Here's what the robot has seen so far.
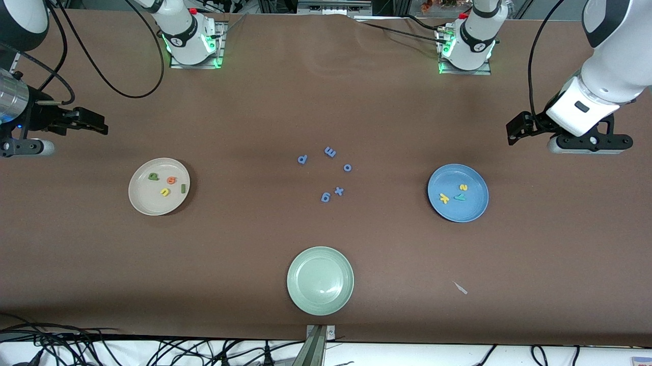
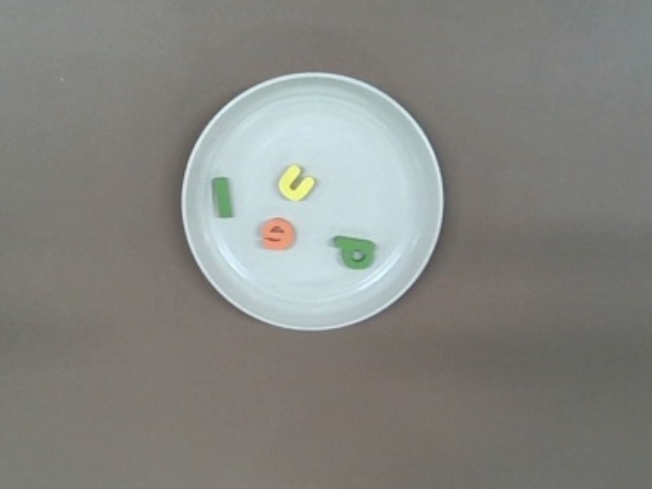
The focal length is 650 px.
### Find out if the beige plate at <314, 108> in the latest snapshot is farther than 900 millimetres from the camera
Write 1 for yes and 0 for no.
0

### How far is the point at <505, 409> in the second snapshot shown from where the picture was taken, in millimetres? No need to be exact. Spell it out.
five hundred sixty-four millimetres

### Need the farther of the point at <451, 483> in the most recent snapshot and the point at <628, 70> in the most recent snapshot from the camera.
the point at <451, 483> in the most recent snapshot

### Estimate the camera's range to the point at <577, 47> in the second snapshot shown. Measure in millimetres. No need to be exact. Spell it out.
four hundred ninety-eight millimetres

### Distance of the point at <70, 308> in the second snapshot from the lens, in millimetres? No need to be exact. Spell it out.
five hundred thirty-six millimetres

